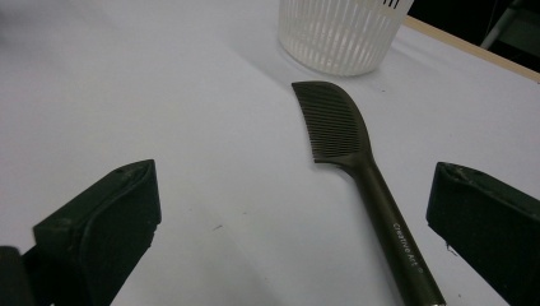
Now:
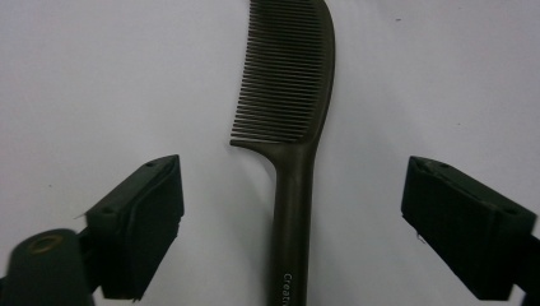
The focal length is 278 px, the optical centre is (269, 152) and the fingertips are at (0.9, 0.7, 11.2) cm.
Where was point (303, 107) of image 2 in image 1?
[351, 133]
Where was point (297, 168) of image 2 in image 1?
[365, 164]
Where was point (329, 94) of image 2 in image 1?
[364, 127]
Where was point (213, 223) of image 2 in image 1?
[318, 218]
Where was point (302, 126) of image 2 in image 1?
[356, 142]
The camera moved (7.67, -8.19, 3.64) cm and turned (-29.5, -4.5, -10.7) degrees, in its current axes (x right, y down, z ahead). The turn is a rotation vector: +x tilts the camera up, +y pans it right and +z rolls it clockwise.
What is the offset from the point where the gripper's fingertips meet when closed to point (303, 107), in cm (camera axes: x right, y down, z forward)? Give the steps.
Same point in image 1: (351, 133)
Lens distortion: small
Without the rotation = (351, 133) rotated by (29.5, 4.5, 10.7) degrees = (411, -10)
Parallax in y = -10 - 107 = -117 px
Pixels from centre = -10 - 152 = -162 px
Depth = (focal length * move down - pixels from centre * move ahead) / parallax = (278 * (-8.19) - (-162) * 3.64) / (-117) = (-2276.82 - (-589.68)) / (-117) = -1687.14 / (-117) = 14.4 cm
Right of the camera = (x - centre x) * depth / focal length = (303 - 269) * 14.4 / 278 = 1.8 cm
Down from the camera = (y - centre y) * depth / focal length = (107 - 152) * 14.4 / 278 = -2.3 cm
Offset = (right, down, depth) - fingertips = (1.8, -2.3, 14.4) - (0.9, 0.7, 11.2) = (0.9, -3.0, 3.2) cm
Would closing now pinch that exact spot? no
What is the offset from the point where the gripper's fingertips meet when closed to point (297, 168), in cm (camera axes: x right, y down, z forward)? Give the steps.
Same point in image 1: (365, 164)
Lens distortion: small
Without the rotation = (365, 164) rotated by (29.5, 4.5, 10.7) degrees = (412, 33)
Parallax in y = 33 - 168 = -135 px
Pixels from centre = 33 - 152 = -119 px
Depth = (focal length * move down - pixels from centre * move ahead) / parallax = (278 * (-8.19) - (-119) * 3.64) / (-135) = (-2276.82 - (-433.16)) / (-135) = -1843.66 / (-135) = 13.7 cm
Right of the camera = (x - centre x) * depth / focal length = (297 - 269) * 13.7 / 278 = 1.4 cm
Down from the camera = (y - centre y) * depth / focal length = (168 - 152) * 13.7 / 278 = 0.8 cm
Offset = (right, down, depth) - fingertips = (1.4, 0.8, 13.7) - (0.9, 0.7, 11.2) = (0.5, 0.1, 2.5) cm
Would closing now pinch that exact spot? no
